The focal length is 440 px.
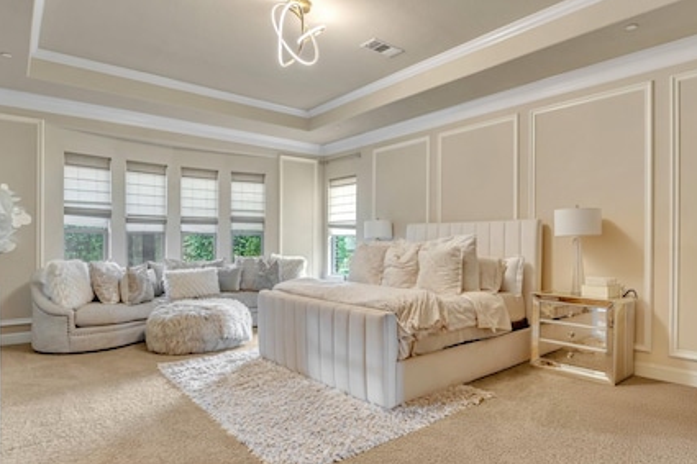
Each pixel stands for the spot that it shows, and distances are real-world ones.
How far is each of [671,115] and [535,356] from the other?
86.4 inches

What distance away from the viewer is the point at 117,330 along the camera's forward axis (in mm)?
4753

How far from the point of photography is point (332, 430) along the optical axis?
250 centimetres

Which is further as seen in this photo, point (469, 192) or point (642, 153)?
point (469, 192)

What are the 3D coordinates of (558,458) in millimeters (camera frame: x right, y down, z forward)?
(1058, 1138, 2068)

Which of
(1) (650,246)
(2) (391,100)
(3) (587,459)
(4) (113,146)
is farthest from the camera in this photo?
(4) (113,146)

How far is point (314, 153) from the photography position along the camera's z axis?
7147 mm

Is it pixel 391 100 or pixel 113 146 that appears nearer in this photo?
pixel 391 100

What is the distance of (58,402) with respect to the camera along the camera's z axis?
3.20m

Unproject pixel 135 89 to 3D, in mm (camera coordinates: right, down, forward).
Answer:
(-2157, -1466, 4960)

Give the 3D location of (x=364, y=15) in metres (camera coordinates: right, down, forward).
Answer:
(0.15, -1.65, 3.45)

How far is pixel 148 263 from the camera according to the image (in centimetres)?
561

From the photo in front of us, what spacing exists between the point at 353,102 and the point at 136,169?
2.83m

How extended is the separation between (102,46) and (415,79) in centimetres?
284

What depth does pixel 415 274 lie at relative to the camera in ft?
13.3

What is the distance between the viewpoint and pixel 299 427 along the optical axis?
257 cm

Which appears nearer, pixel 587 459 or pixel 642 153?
pixel 587 459

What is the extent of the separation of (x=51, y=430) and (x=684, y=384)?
4.21m

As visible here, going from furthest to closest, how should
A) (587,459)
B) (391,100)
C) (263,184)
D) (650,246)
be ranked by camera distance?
(263,184)
(391,100)
(650,246)
(587,459)

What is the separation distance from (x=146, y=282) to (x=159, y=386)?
1.86 meters

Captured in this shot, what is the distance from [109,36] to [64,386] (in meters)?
2.84

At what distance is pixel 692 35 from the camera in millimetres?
2956

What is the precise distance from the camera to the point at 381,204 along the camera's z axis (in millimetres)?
5953
